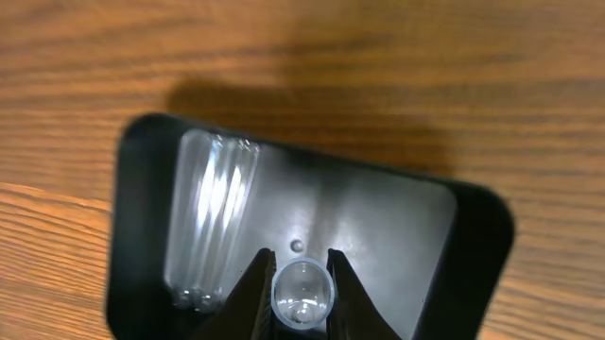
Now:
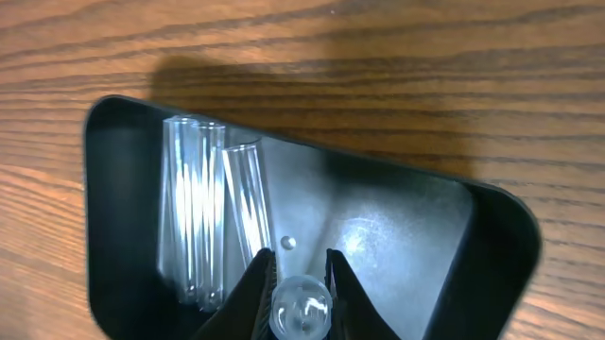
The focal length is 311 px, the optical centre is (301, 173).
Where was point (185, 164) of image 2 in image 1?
moved
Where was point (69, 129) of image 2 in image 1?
[73, 145]
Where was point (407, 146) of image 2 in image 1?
[401, 158]
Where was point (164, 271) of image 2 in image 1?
[169, 279]
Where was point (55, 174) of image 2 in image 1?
[52, 189]
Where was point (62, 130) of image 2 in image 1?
[65, 146]
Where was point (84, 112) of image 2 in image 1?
[92, 128]
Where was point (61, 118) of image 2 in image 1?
[66, 134]
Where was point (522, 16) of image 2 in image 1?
[485, 58]
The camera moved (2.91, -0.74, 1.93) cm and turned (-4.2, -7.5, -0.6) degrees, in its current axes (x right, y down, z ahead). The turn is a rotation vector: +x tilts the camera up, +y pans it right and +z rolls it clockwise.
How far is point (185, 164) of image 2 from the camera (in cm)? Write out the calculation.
Match in image 1: it moved, so can't triangulate
Estimated depth: about 17.4 cm
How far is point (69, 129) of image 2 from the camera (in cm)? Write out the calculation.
Match in image 1: (73, 145)
Lens distortion: small
Corrected for the turn = (73, 145) rotated by (4.2, 7.5, 0.6) degrees = (129, 123)
Disparity in x = 129 - 69 = 60 px
Pixels from centre = 129 - 301 = -172 px
Depth = (focal length * move right - pixels from centre * move ahead) / disparity = (311 * 2.91 - (-172) * 1.93) / 60 = (905.01 - (-331.96)) / 60 = 1236.97 / 60 = 20.6 cm
